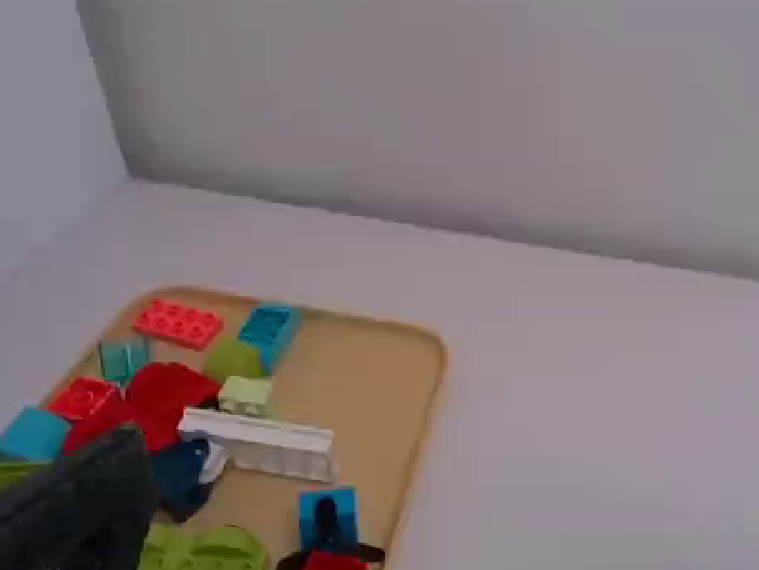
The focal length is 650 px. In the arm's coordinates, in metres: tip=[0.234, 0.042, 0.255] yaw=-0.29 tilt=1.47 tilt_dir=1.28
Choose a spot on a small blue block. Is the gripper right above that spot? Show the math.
Small blue block: pixel (37, 432)
Spot straight below the gripper: below the image
Gap right in the image ≈ -0.259 m
Gap up in the image ≈ 0.210 m
Image right, in the arm's axes = (cos(yaw), sin(yaw)) = (cos(-0.29), sin(-0.29)) = (0.958, -0.286)
Image up, in the arm's axes = (-sin(yaw), cos(yaw)) = (0.286, 0.958)
Move = gap right · image right + gap up · image up = -0.259 · (0.958, -0.286) + 0.210 · (0.286, 0.958) = (-0.188, 0.275) m
Goal = tip + move = (0.234, 0.042) + (-0.188, 0.275) = (0.046, 0.317) m
Length of the move = √((-0.188)² + 0.275²) = 0.333 m
Lined up (within 0.02 m)? 0.333 ≥ 0.02, so no
